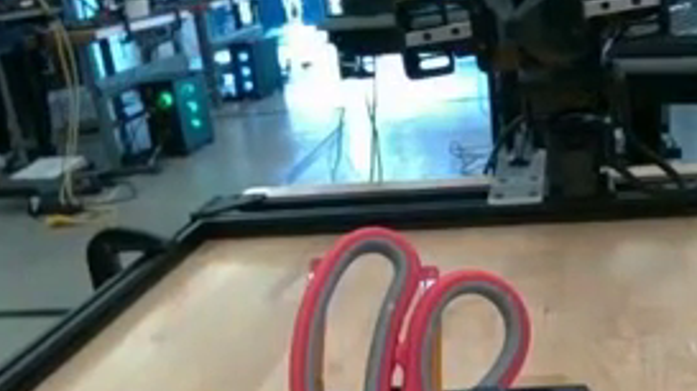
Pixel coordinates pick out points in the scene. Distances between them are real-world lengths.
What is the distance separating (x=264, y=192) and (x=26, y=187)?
3.531 m

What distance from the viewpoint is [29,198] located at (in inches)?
170.08

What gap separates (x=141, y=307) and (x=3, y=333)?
7.631 feet

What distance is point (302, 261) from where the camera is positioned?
709 millimetres

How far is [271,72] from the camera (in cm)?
519.3

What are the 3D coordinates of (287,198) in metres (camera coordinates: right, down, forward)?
(-0.060, 0.004, 0.857)

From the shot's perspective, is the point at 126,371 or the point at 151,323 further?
the point at 151,323

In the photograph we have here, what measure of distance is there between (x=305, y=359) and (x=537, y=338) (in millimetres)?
302

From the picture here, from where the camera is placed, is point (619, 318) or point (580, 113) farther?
point (580, 113)

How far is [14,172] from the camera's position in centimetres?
428.9

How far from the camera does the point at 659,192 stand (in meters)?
0.699

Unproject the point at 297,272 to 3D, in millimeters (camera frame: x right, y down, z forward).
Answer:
(-40, 64, 690)

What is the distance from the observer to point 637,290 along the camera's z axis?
1.852ft

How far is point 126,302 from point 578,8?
40.5cm

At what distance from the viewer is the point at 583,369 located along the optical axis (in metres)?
0.470

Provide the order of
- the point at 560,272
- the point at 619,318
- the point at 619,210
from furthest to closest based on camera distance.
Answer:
1. the point at 619,210
2. the point at 560,272
3. the point at 619,318

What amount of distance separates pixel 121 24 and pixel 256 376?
411.8cm

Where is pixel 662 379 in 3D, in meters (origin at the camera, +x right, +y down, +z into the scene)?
(0.177, 0.104, 0.444)

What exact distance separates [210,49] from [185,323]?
4460 mm

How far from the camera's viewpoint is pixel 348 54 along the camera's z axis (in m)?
1.409

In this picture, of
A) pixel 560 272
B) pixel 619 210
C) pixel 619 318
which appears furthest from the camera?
pixel 619 210

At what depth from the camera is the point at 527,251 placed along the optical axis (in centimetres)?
65.8
